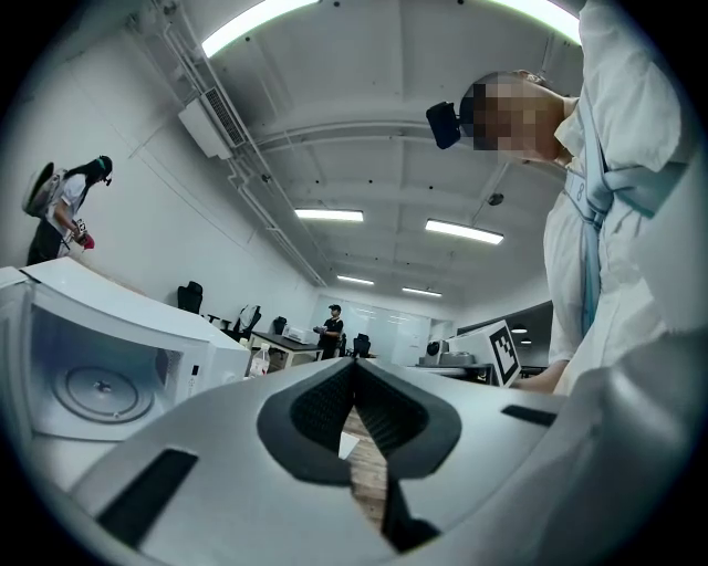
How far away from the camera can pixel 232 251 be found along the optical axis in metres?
2.840

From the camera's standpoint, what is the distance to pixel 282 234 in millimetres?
3369

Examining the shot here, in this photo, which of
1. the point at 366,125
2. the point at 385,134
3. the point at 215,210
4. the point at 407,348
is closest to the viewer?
the point at 366,125

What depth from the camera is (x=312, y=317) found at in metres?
5.894

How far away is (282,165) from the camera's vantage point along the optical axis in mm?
2621

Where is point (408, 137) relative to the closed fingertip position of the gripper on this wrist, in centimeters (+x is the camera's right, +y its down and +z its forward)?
(66.9, -179.4, 151.5)

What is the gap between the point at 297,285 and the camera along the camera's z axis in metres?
5.382

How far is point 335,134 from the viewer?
6.128 ft

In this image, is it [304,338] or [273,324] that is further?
[273,324]

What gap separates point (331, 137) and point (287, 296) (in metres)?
4.269

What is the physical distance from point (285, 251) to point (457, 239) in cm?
439.3

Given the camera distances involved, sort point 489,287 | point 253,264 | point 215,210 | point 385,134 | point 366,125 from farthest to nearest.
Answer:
point 489,287 > point 253,264 > point 215,210 > point 385,134 > point 366,125

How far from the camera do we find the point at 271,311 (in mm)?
4258

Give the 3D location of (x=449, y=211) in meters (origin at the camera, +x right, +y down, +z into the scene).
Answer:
(1.824, -1.290, 2.788)

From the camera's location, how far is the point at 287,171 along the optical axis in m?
2.772

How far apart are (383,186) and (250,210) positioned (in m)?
2.687

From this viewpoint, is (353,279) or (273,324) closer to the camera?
(273,324)

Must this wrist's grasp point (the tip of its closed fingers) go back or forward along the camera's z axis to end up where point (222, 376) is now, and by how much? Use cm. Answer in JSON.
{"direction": "forward", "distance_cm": 15.2}

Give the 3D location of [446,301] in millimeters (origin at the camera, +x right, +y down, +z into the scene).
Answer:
(3395, 795, 5623)

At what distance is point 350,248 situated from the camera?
16.702ft

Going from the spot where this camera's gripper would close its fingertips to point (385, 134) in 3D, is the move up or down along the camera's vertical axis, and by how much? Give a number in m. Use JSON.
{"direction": "up", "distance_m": 1.931}

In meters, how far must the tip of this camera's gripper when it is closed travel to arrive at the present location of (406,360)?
5.924

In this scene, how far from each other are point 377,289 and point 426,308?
189.7 cm

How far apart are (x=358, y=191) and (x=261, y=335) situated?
117.27 inches

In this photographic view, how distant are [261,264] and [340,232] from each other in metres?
2.173

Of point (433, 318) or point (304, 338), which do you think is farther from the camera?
point (433, 318)

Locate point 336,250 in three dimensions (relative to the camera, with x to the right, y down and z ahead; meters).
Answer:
(-0.546, -0.966, 5.443)
